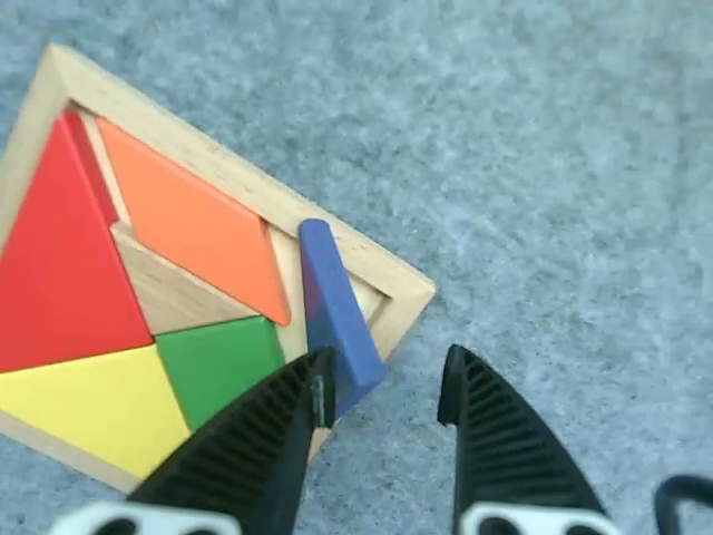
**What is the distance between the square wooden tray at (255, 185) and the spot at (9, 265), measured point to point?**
Close to 8 centimetres.

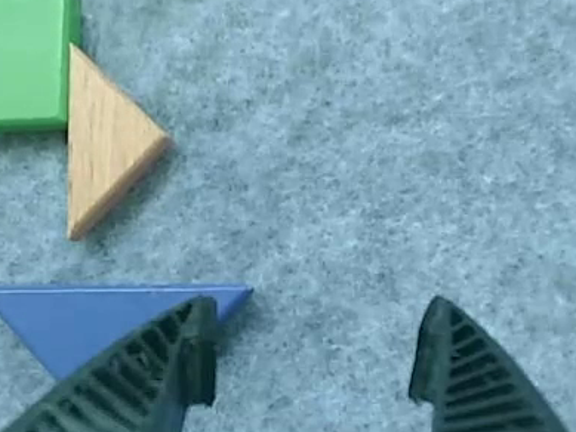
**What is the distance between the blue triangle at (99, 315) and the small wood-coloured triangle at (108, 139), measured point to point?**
Close to 4 centimetres.

